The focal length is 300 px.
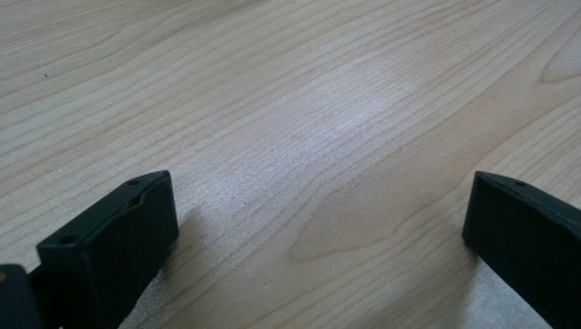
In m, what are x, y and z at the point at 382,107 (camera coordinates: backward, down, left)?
(-0.118, -0.022, -0.038)

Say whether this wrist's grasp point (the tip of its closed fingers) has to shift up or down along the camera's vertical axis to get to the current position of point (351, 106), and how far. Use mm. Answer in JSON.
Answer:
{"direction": "up", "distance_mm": 30}

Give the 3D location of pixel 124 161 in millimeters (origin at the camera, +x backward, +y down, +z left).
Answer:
(-107, -1, 60)

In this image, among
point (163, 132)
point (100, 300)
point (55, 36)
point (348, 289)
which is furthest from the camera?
point (55, 36)

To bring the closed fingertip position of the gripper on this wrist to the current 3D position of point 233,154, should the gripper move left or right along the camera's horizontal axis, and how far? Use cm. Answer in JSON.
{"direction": "left", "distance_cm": 3.1}

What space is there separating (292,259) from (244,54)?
3.53 inches

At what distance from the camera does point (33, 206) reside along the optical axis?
100mm

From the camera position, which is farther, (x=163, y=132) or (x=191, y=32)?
(x=191, y=32)

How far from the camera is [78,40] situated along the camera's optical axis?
134 mm

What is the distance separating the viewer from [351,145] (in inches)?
4.36

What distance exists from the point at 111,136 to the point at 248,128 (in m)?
0.052

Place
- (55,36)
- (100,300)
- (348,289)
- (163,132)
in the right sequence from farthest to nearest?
(55,36)
(163,132)
(348,289)
(100,300)

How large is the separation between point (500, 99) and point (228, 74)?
4.47 inches

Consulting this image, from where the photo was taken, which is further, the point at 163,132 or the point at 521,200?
the point at 163,132

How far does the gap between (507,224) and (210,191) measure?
0.282ft

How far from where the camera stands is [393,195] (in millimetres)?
102

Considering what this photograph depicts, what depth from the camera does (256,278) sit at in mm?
90

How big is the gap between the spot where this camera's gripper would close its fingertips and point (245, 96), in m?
0.045

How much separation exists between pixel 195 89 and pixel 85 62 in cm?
5.2

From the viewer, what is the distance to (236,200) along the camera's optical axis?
0.331 feet

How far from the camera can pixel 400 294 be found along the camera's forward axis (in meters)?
0.088

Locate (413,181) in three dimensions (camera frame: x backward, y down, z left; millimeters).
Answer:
(-105, 6, -44)

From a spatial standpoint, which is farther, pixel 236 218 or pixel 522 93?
pixel 522 93

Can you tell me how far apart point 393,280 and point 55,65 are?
159mm

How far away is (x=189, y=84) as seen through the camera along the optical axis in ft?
0.404

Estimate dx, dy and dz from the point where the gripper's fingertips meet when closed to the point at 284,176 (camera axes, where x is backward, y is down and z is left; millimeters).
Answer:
(7, -2, 12)

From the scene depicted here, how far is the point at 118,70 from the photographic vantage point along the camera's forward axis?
12.6 cm
